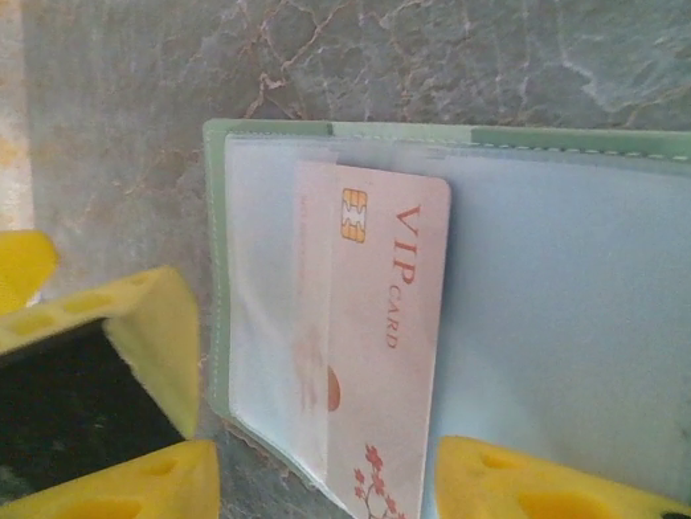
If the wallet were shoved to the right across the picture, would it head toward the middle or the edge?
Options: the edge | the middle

the edge

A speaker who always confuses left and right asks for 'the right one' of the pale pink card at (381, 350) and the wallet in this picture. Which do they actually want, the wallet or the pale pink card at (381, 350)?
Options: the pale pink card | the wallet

the pale pink card

